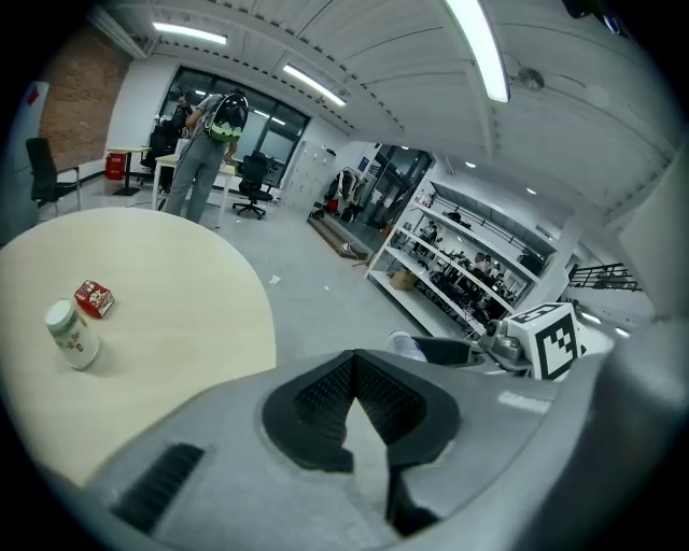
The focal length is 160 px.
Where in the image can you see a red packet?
(93, 297)

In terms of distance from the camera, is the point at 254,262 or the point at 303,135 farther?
the point at 303,135

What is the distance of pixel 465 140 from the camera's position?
189.7cm

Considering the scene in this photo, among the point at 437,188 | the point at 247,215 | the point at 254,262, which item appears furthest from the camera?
the point at 247,215

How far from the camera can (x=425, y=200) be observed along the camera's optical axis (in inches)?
83.79

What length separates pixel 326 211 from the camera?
16.304ft

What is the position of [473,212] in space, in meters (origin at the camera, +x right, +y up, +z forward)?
(1.886, 0.892, 2.096)

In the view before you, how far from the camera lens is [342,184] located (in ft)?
15.279

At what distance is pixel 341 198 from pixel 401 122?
2774 mm

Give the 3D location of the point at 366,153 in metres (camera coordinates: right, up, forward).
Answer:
(0.502, 3.799, 4.613)

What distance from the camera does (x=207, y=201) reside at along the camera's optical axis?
2.296 meters

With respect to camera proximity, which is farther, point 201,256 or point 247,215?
point 247,215

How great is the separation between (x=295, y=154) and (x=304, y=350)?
15.527 ft

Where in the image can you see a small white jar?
(72, 331)

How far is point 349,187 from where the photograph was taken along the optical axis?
15.230 feet

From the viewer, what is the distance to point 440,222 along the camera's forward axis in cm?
241.1

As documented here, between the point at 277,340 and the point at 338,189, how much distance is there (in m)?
4.570

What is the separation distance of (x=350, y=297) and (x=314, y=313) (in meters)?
0.634

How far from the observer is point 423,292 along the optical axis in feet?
8.589
